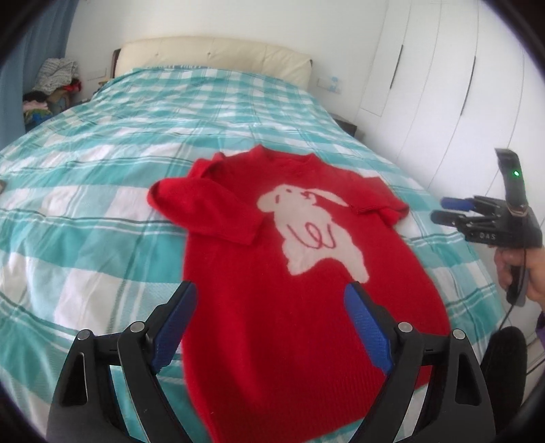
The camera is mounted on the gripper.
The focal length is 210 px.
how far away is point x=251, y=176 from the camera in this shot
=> 37.3 cm
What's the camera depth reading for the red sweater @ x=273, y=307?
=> 18.6 cm
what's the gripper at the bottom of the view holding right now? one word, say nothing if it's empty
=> nothing
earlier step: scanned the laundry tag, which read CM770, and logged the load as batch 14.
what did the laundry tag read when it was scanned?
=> the laundry tag read CM770.
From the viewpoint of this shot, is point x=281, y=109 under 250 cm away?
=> yes
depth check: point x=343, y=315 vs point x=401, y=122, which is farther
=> point x=401, y=122
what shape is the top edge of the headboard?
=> it's curved into a gentle arch in the middle.
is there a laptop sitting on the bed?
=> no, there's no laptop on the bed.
